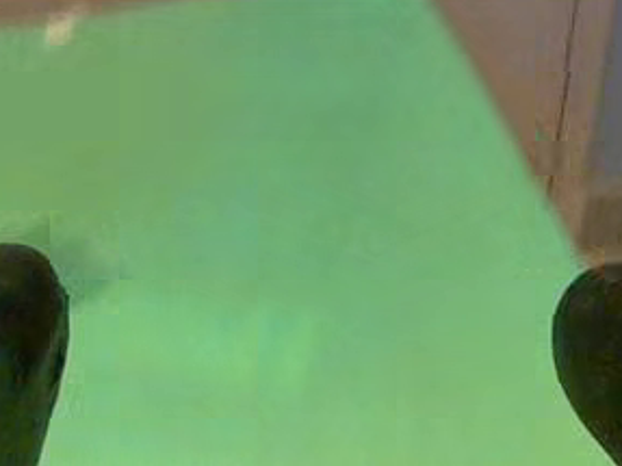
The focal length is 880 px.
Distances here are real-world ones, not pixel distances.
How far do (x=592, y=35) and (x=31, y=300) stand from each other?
89.7cm

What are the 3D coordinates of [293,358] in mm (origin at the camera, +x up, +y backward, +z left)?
(-48, -332, 7)

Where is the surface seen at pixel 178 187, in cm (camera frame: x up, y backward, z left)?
(2.2, -42.1, 6.5)

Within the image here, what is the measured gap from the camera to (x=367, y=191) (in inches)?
16.00

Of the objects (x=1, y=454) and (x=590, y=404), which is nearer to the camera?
(x=1, y=454)

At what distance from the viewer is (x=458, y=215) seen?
15.29 inches

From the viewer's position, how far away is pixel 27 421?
0.086m

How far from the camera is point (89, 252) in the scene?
388 millimetres

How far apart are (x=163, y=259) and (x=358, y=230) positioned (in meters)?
0.087

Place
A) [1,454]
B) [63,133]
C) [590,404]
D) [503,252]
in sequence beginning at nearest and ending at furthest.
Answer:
[1,454] → [590,404] → [503,252] → [63,133]

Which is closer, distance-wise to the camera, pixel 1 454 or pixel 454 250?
pixel 1 454

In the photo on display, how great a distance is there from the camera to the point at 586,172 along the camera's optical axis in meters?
0.995

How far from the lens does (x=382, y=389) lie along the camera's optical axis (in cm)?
31.8

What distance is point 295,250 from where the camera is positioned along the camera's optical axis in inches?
14.89

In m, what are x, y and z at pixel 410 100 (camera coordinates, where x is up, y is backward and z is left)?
(0.069, -0.463, -0.052)

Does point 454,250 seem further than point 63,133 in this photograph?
No

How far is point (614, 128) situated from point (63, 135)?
2.231 ft

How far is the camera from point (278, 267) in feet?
1.216

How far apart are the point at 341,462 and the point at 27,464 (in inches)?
8.62

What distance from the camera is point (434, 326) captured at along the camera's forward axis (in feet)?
1.114

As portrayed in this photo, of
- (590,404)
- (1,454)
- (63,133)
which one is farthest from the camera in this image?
(63,133)

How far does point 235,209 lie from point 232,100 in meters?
0.098

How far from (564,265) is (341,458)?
0.127 meters
